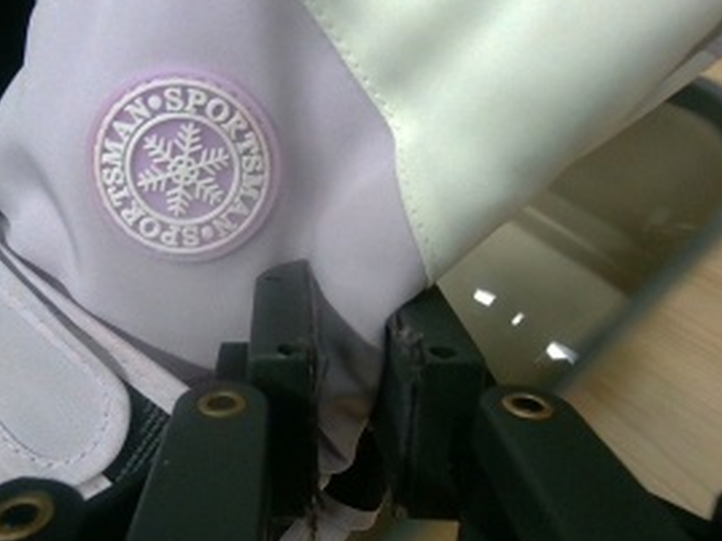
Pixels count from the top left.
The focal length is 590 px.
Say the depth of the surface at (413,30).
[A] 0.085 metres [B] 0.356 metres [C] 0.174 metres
A
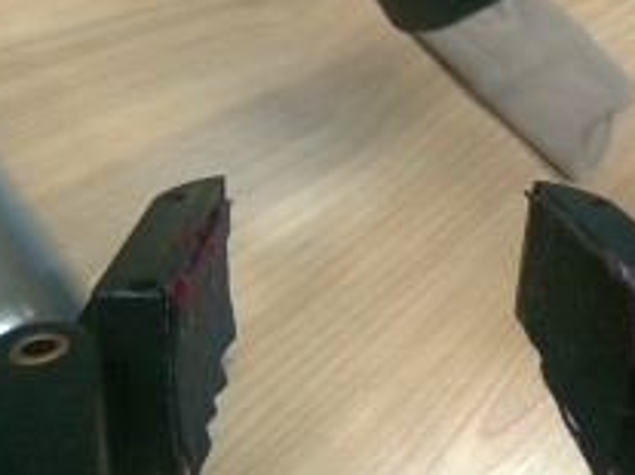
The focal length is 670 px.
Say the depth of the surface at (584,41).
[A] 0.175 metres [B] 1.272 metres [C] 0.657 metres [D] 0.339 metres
D
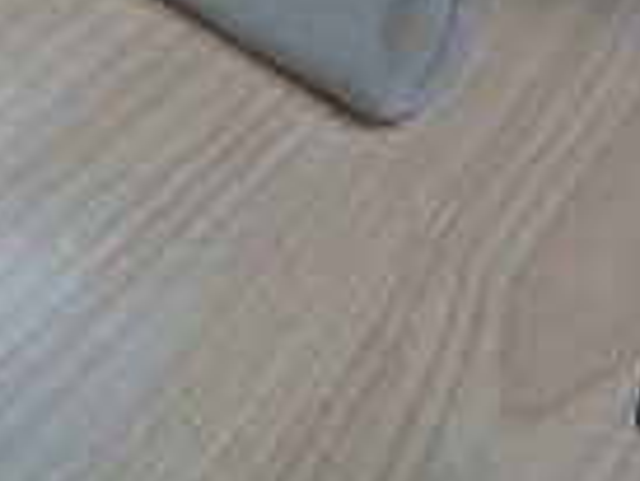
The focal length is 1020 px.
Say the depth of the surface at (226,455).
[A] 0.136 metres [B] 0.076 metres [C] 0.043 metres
A
